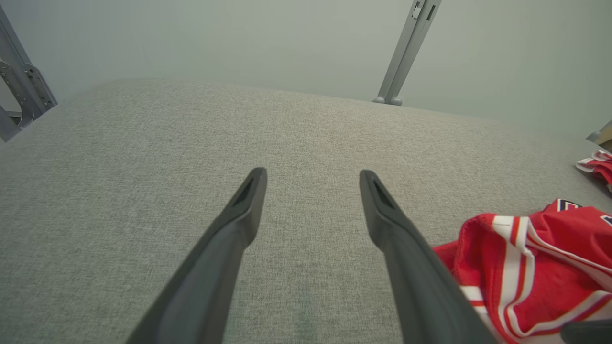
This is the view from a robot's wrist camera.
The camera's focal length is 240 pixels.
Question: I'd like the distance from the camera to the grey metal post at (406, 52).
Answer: 62.5 centimeters

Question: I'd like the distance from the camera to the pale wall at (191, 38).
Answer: 54.8 centimeters

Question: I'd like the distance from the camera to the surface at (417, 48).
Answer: 61.5 centimeters

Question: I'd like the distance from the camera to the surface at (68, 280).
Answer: 14.5 centimeters

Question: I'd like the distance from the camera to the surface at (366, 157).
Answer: 27.3 centimeters

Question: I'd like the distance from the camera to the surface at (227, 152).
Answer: 24.6 centimeters

